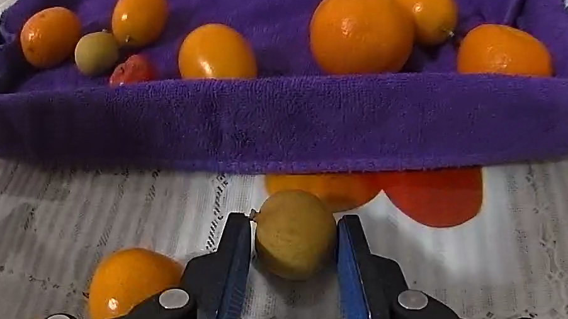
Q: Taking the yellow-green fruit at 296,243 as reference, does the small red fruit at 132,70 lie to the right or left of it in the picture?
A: Left.
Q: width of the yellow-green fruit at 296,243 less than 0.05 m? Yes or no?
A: Yes.
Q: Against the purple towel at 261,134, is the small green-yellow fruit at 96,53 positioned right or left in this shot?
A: Left.
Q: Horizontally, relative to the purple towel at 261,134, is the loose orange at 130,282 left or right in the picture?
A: Left.
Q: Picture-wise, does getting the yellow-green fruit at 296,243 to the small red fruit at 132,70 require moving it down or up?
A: Up.
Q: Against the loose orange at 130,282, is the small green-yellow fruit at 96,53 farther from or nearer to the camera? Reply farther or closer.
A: Farther.
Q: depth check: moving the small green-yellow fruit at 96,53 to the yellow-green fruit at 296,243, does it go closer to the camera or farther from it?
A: Closer.
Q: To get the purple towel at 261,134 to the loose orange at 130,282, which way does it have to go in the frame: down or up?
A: Down.
